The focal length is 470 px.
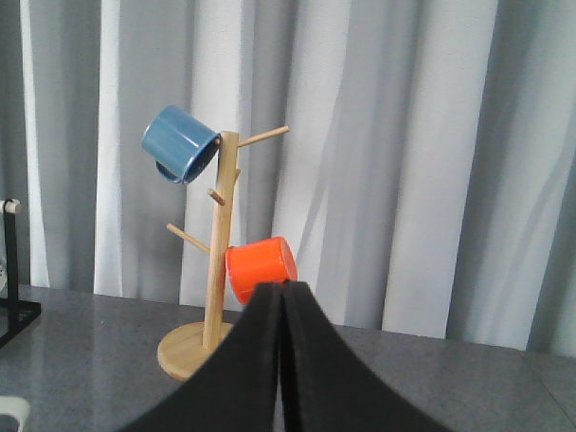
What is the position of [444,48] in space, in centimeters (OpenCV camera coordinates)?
(19.9, -21.3, 59.6)

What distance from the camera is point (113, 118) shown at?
2.125 feet

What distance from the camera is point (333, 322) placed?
72.7 cm

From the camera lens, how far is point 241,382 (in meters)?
0.071

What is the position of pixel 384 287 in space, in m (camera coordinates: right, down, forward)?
(0.148, 0.110, 0.727)

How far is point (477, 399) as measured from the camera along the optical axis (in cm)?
58.6

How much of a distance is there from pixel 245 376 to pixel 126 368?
1.795 ft

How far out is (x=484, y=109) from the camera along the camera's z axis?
64.1 cm

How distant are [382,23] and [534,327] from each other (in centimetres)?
50.4

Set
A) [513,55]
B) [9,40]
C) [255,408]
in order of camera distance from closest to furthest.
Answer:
[255,408]
[513,55]
[9,40]

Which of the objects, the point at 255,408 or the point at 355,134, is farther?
the point at 355,134

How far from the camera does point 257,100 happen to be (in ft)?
2.187

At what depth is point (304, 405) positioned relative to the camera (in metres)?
0.066

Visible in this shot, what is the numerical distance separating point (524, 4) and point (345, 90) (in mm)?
248

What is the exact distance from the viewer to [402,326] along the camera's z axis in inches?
28.19

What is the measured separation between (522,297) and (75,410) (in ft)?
1.964

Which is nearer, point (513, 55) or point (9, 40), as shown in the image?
point (513, 55)

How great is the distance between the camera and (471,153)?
0.624 metres

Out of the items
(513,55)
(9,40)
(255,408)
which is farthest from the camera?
(9,40)

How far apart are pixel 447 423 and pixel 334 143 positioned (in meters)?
0.365

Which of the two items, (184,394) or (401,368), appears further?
(401,368)

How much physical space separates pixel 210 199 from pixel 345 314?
0.271 m

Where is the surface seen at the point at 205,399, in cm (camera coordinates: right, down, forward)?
(-1.2, 2.5, 6.6)
